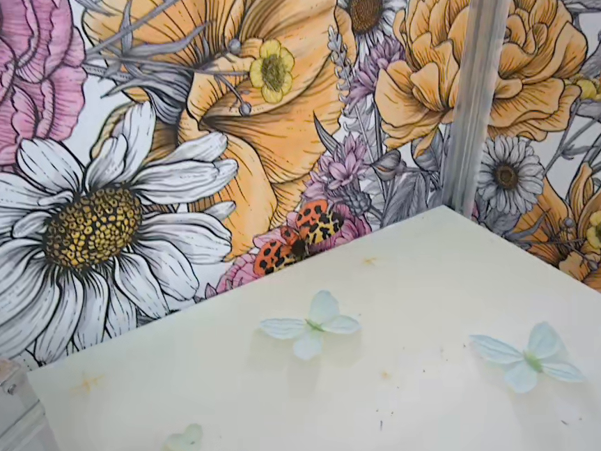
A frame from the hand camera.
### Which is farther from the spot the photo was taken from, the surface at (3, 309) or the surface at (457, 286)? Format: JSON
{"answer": "surface at (457, 286)"}

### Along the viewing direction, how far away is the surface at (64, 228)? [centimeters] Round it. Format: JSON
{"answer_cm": 49}

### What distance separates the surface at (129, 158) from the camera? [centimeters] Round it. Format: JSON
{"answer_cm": 50}

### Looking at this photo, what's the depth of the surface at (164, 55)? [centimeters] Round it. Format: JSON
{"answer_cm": 48}

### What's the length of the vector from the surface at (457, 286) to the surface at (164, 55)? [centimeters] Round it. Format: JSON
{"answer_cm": 44}

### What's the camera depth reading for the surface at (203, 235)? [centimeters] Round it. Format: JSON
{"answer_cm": 59}

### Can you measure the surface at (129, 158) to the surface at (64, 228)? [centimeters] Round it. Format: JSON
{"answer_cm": 9}

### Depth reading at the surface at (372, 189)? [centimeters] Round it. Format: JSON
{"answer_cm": 72}

